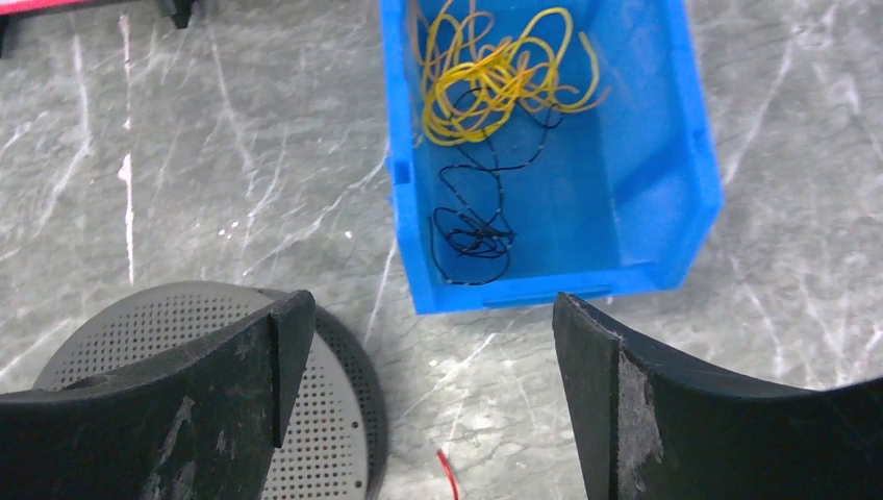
How far is the perforated black plastic spool seen at <179, 311> from where the fingertips are? I need it in centimeters.
=> 18.1 centimetres
Should you shift left or right to be lined up with the blue bin seen at <614, 203>?
=> right
How far should I advance the hand so its fingertips are level with the blue bin seen at <614, 203>? I need it in centimeters.
=> 14.4 centimetres
